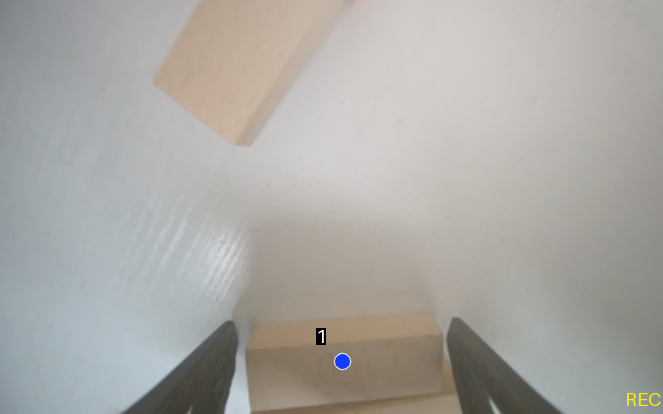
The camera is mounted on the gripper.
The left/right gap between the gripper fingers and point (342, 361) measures 0.1 in to the right.
